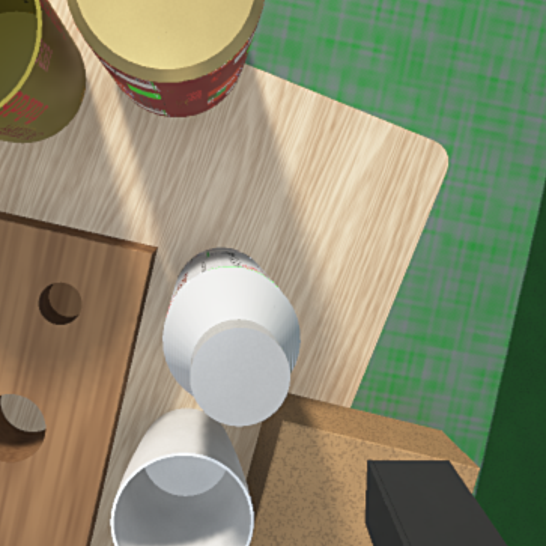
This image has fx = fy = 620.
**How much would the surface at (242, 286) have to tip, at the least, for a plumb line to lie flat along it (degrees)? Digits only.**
22

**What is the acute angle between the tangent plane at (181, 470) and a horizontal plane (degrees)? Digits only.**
0

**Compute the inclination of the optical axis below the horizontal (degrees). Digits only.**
80

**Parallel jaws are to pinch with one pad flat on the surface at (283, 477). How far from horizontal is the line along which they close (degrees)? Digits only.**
90

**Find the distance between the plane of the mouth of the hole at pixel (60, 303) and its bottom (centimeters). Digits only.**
2.1

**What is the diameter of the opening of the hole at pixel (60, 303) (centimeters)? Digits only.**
2.1

